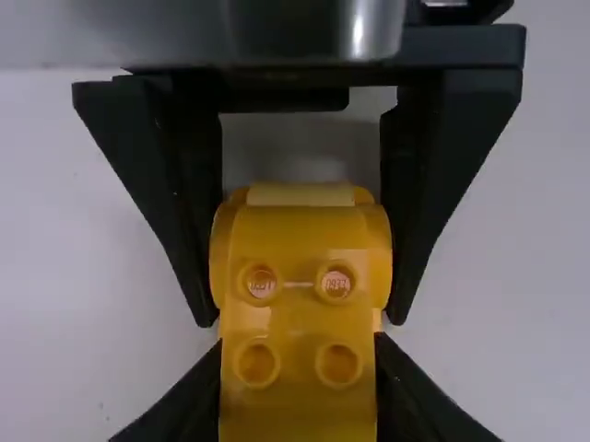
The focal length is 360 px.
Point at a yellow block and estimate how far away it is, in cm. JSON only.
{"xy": [300, 266], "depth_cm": 8.2}
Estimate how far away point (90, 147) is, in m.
0.153
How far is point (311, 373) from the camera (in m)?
0.078
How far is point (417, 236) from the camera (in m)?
0.097
